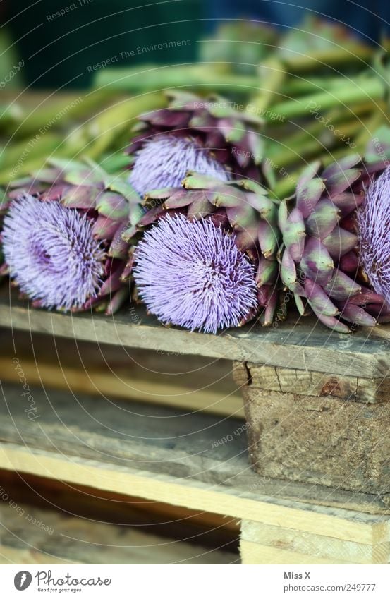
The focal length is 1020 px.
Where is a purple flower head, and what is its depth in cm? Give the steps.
Location: (194, 275)
Opposite edges: (143, 238), (247, 312)
Span in pixels = √((247 - 143)² + (312 - 238)²) = 128 px
Actual span ≈ 9.7 cm
Distance = focal length · actual span / span in pixels = 1020 · 9.7 / 128 = 77.3 cm
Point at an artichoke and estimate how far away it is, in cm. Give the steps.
Location: (207, 256)
Opposite edges: (179, 187), (237, 325)
Span in pixels = √((237 - 179)² + (325 - 187)²) = 150 px
Actual span ≈ 11.3 cm
Distance = focal length · actual span / span in pixels = 1020 · 11.3 / 150 = 76.8 cm
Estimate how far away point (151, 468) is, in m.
0.857
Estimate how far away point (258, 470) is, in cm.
81.3
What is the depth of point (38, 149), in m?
1.075
